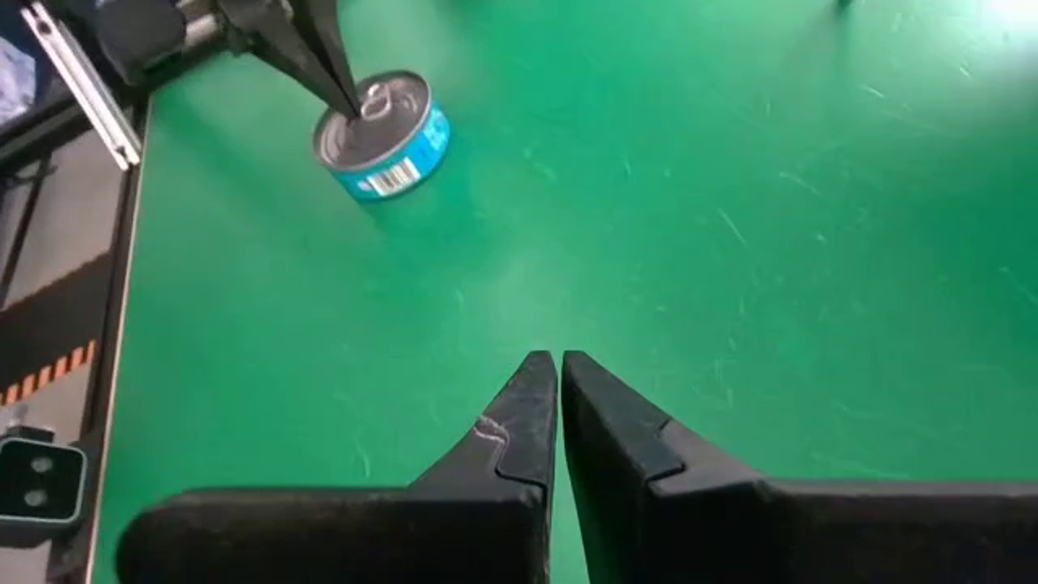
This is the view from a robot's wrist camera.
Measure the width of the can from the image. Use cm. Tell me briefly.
The can: about 7.8 cm.
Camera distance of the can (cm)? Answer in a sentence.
The camera is 31.8 cm from the can.
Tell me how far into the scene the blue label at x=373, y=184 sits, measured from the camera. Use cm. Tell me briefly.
Looks like 32.7 cm.
